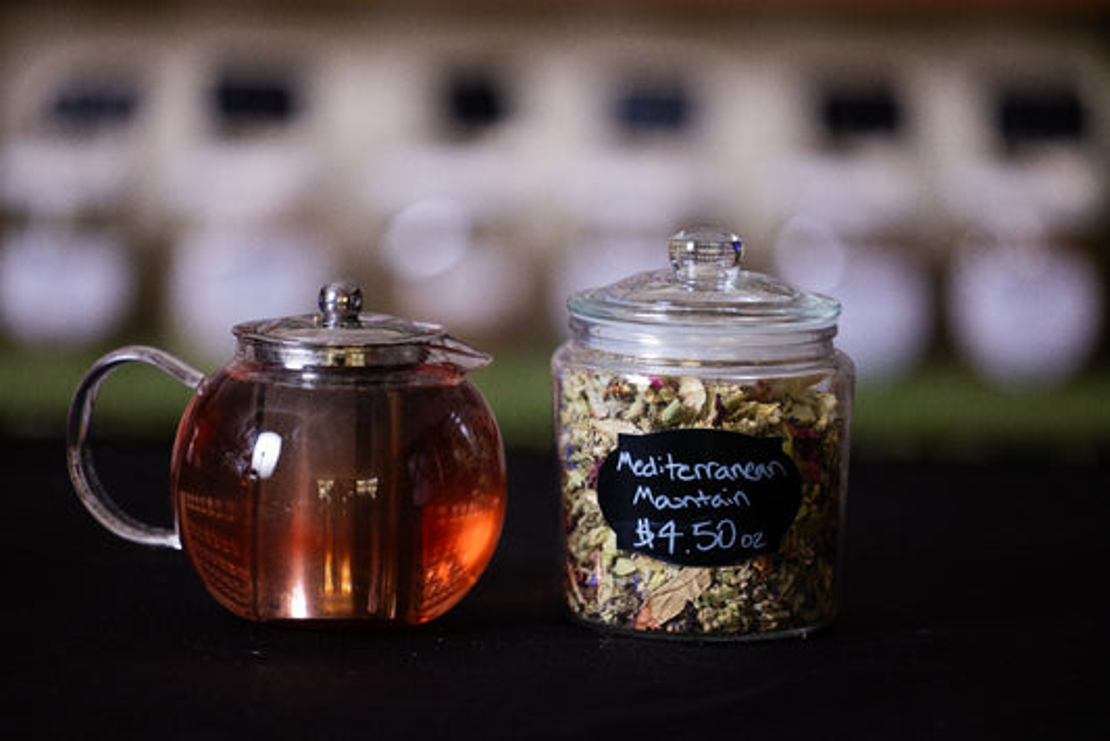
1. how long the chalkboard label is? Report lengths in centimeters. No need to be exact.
About 7 cm
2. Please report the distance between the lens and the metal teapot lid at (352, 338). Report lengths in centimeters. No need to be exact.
About 88 cm
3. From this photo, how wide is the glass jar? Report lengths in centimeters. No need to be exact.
About 11 cm
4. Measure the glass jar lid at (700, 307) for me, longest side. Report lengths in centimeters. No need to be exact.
About 10 cm
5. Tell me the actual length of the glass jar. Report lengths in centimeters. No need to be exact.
About 15 cm
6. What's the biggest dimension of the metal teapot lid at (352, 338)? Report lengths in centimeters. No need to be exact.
About 10 cm
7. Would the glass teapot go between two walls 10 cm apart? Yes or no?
No
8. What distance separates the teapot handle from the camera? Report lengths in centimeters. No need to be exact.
About 93 cm
